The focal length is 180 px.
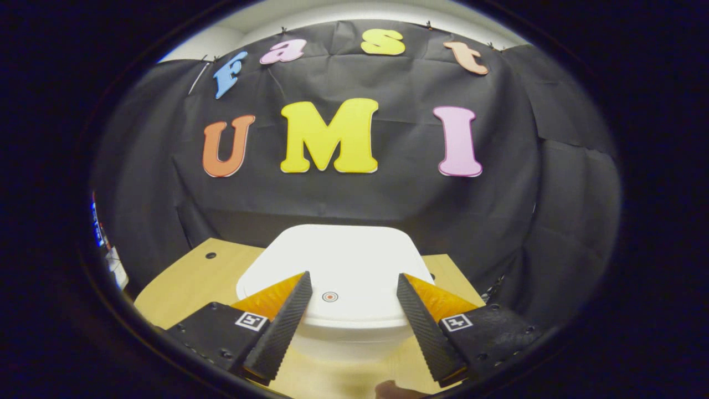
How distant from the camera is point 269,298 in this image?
0.100m

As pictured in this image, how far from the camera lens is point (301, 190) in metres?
0.599

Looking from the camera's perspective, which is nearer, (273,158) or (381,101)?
(381,101)

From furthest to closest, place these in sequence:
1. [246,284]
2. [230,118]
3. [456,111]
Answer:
[230,118], [456,111], [246,284]

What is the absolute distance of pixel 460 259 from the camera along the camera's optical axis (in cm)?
63.5

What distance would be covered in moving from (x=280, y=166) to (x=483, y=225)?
2.713 feet

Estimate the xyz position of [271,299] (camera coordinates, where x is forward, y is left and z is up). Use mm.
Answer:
(99, 60, -76)

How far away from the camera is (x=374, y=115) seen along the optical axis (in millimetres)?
512

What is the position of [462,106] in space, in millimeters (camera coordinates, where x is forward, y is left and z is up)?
(448, -388, 409)

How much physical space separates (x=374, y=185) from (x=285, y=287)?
1.628 ft

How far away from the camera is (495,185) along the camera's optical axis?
20.26 inches

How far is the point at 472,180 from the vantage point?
524 mm

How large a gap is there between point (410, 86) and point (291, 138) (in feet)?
1.573

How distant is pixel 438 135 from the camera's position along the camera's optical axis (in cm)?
49.8

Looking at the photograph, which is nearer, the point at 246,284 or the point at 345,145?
the point at 246,284

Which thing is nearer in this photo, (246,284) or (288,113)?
(246,284)

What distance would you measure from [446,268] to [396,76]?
2.725 ft

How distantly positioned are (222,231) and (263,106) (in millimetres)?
664

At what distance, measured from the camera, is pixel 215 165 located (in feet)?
1.862

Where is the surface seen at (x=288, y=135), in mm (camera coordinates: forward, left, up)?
(548, 237, 282)

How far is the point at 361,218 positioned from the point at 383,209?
80mm

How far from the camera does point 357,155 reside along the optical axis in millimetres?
556

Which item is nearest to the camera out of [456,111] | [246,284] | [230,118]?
[246,284]
